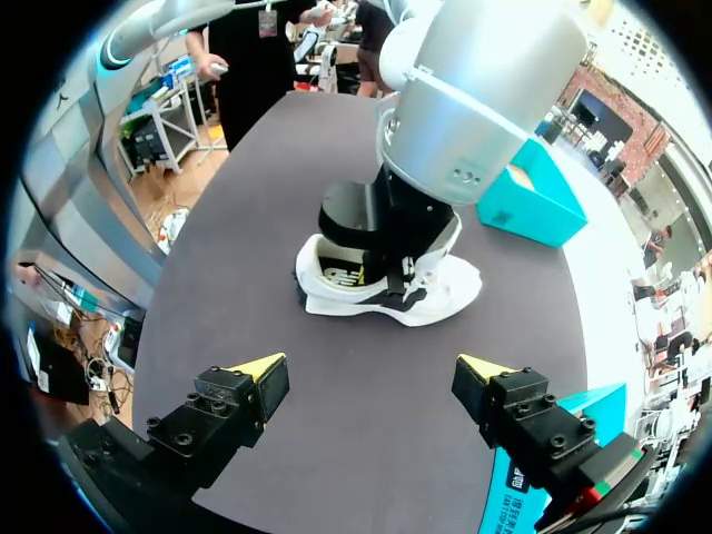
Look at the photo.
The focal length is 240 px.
the spot at pixel 302,453 vs the spot at pixel 461,125 closest: spot at pixel 461,125
depth of the spot at pixel 303,415 (millimetres): 271
distance from the spot at pixel 354,465 to the spot at pixel 327,221 (millimetres): 320
less depth (the spot at pixel 327,221 vs the spot at pixel 227,264): spot at pixel 327,221
distance camera to the spot at pixel 522,151 (millimetres): 617
depth to the spot at pixel 354,465 (millimetres): 247
3D dist the spot at pixel 302,453 to the spot at pixel 227,264 (millimetres): 323
